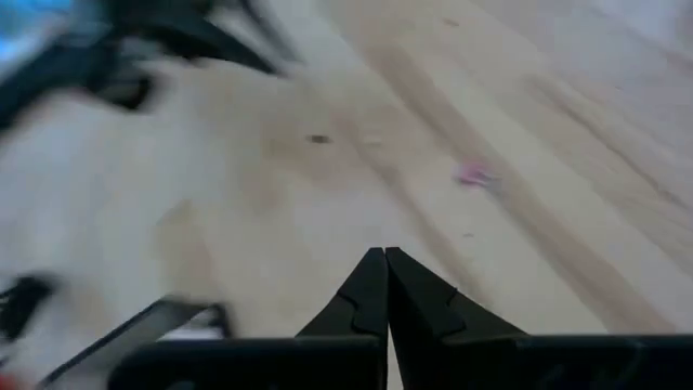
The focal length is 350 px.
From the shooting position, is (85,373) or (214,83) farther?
(214,83)

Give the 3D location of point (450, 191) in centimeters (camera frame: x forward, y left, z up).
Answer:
(21.9, -6.4, 0.5)

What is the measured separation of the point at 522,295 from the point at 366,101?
0.166 m

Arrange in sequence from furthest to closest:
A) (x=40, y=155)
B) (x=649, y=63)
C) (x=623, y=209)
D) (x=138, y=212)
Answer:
(x=40, y=155)
(x=138, y=212)
(x=649, y=63)
(x=623, y=209)

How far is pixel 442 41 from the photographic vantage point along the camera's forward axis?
0.258 meters

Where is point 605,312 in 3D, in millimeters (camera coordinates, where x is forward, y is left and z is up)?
(173, -128, -57)

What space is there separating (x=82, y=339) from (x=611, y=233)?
1.219 ft

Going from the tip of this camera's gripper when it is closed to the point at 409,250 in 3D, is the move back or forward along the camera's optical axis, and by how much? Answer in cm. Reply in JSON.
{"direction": "forward", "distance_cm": 10.5}

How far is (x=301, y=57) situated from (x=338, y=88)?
0.052 meters

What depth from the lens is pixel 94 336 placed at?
0.270m

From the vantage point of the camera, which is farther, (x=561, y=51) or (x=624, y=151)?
(x=561, y=51)

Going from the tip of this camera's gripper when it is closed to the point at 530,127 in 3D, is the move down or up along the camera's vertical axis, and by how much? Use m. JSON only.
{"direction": "up", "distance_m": 0.063}

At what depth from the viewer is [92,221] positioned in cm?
31.3

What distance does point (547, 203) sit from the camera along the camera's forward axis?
199 millimetres

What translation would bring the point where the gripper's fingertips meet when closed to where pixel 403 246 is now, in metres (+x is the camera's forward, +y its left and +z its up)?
(0.107, -0.023, -0.010)

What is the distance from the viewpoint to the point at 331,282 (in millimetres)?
224

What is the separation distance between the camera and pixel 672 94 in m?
0.196

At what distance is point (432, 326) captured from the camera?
0.060m

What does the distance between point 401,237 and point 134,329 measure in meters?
0.175

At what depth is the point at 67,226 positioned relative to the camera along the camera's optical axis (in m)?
0.322

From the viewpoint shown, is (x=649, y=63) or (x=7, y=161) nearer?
(x=649, y=63)

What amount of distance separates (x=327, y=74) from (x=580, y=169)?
0.628ft

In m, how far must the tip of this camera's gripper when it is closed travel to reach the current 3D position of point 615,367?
0.077

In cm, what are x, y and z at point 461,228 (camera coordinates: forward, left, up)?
(20.9, -6.7, -1.8)

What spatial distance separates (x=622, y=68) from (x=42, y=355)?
46.6 cm

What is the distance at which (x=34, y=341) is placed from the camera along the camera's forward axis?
0.288m

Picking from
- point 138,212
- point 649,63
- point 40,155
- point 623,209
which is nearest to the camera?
point 623,209
